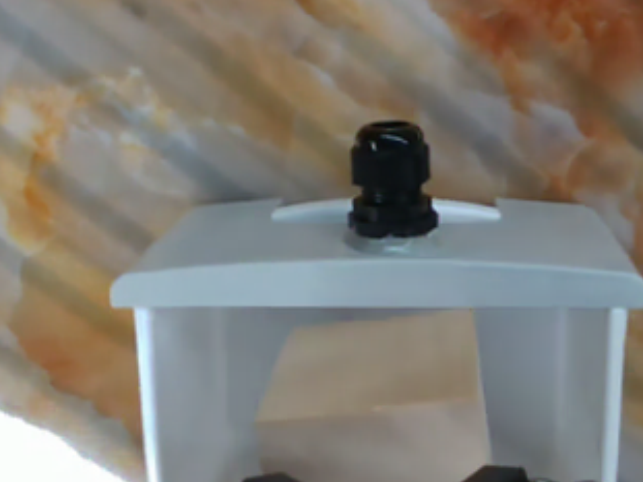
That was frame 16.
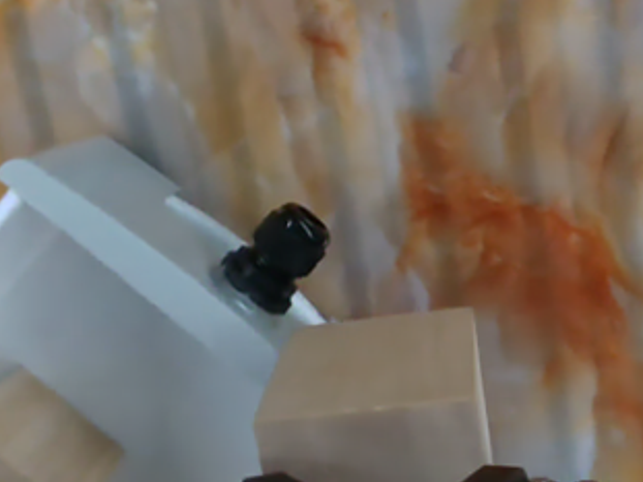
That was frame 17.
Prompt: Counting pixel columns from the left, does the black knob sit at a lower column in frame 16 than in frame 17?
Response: no

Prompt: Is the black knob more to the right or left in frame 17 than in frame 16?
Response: left

